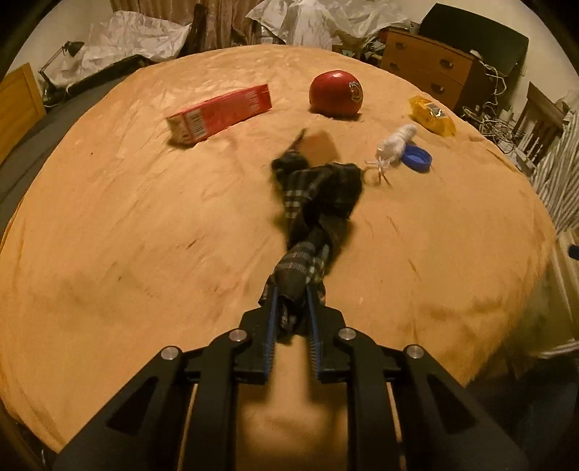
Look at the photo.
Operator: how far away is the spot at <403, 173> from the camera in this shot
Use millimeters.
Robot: 211 mm
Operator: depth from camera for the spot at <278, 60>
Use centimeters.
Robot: 57.1 cm
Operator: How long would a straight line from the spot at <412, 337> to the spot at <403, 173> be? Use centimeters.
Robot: 17.0 cm
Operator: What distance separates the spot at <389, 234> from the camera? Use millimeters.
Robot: 160 mm
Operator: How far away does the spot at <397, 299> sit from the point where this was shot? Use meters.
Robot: 0.129 m
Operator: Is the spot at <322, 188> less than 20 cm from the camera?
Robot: yes
